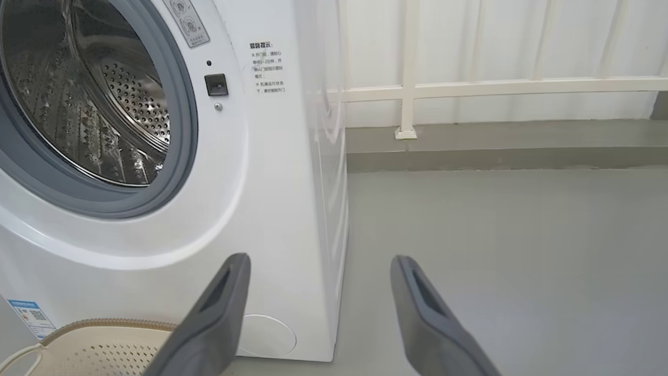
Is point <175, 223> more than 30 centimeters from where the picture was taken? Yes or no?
yes

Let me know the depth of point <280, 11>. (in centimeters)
31.7 centimeters from the camera.

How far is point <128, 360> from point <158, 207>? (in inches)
It's about 10.7 inches.

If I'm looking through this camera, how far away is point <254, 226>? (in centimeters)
43.2 centimeters, roughly.

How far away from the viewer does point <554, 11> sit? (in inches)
Roughly 40.9 inches.

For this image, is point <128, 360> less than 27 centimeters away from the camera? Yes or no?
no

